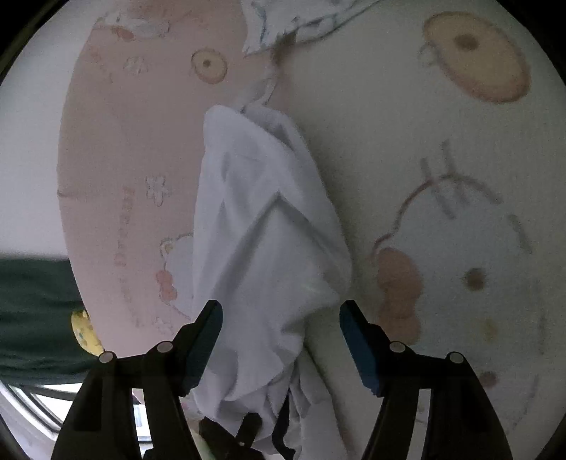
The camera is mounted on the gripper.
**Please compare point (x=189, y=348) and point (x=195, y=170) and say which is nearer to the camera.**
Point (x=189, y=348)

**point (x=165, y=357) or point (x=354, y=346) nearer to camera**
Point (x=165, y=357)

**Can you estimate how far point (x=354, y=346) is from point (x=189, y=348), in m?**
Roughly 0.069 meters

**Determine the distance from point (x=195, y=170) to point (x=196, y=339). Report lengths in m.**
Roughly 0.273 meters

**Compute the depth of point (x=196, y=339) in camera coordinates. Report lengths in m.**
Roughly 0.077 meters

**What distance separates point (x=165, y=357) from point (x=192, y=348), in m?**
Roughly 0.012 meters

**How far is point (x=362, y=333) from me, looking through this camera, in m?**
Roughly 0.081 meters

